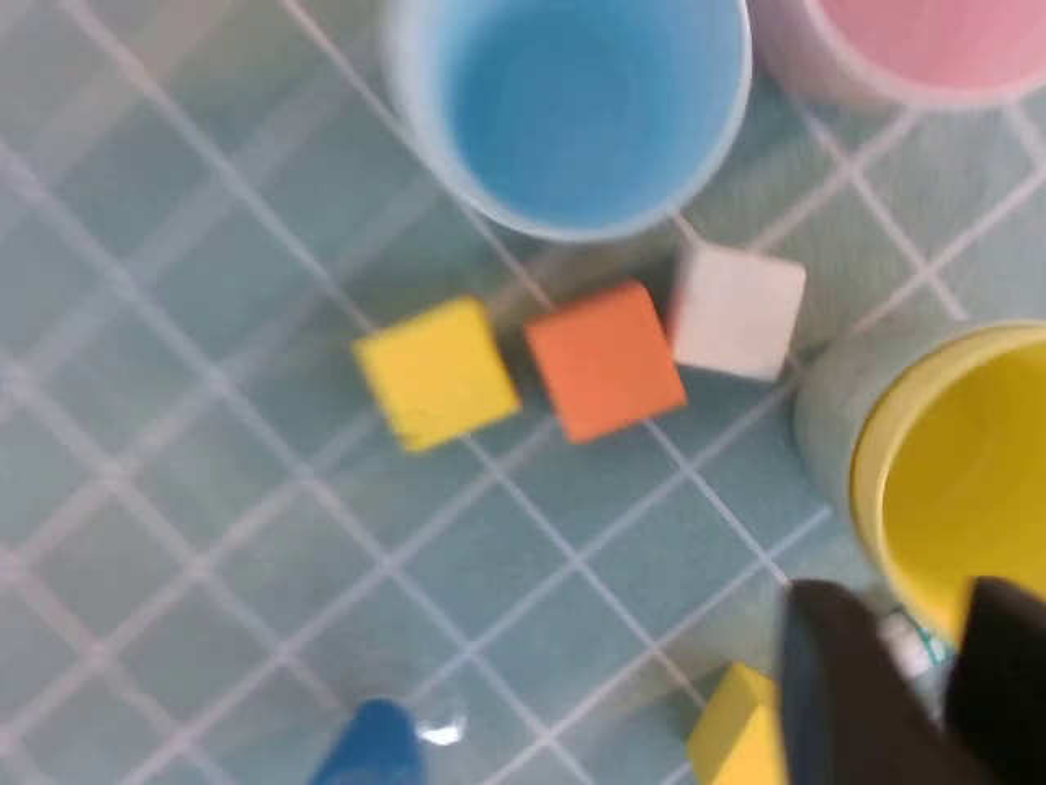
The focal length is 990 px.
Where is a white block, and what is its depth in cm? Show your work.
Pixel: (736, 301)
Opposite edges: (674, 300), (794, 324)
Size in the image = √((794 − 674)² + (324 − 300)²) = 122 px
True size ≈ 3.5 cm
Depth = focal length × true size ÷ size in the image = 990 × 3.5 ÷ 122 = 28.4 cm
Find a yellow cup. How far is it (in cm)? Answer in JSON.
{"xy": [950, 457], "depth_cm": 30.5}
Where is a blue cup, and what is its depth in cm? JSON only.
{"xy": [576, 118], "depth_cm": 30.5}
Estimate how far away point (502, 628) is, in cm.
33.5
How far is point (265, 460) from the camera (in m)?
0.334
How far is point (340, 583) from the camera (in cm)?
33.4
